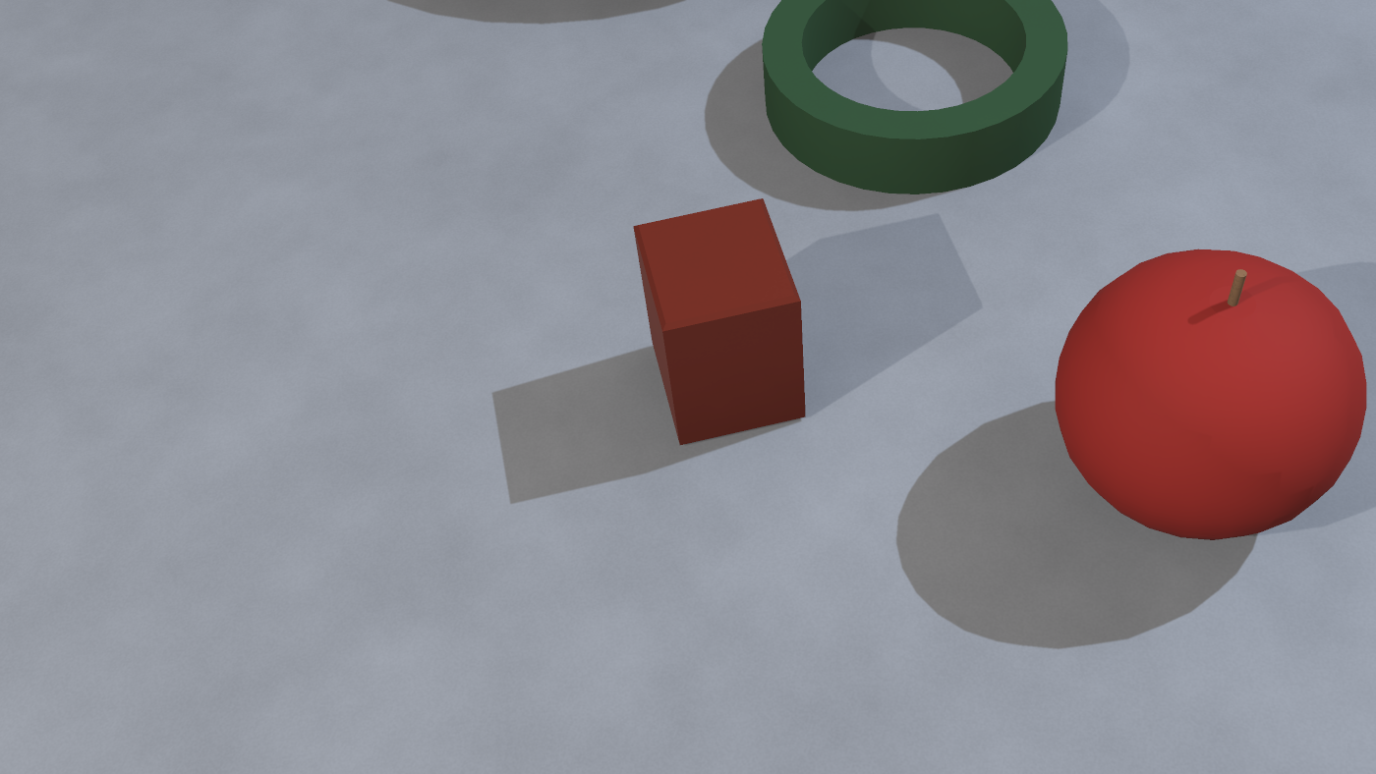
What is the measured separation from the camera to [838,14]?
523mm

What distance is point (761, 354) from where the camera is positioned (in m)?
0.399

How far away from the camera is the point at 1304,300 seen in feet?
1.153

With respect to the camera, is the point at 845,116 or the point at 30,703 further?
the point at 845,116

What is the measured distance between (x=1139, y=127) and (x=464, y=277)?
9.21 inches

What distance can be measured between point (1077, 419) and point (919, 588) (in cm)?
6.2

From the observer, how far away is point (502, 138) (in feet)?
1.700

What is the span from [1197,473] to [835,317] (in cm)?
13.6

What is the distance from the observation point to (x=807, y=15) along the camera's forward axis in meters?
0.509

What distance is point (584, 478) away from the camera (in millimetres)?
419

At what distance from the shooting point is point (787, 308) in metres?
0.387

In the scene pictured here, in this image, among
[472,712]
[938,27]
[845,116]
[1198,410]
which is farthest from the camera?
[938,27]

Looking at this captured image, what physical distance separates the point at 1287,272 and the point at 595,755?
211 millimetres

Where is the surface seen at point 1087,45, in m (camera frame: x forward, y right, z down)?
(0.522, 0.144, -0.123)

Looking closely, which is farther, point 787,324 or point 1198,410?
point 787,324

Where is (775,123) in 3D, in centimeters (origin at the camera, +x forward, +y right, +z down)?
(50.1, 3.0, -9.1)

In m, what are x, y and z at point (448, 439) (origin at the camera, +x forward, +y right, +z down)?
(0.433, -0.072, 0.016)

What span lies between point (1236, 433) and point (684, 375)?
0.470 ft

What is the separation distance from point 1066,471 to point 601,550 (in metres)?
0.132

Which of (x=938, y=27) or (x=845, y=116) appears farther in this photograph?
(x=938, y=27)

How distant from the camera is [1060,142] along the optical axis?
491 millimetres

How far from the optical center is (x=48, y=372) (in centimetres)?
46.4

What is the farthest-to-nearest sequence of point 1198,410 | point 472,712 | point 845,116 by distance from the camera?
1. point 845,116
2. point 472,712
3. point 1198,410
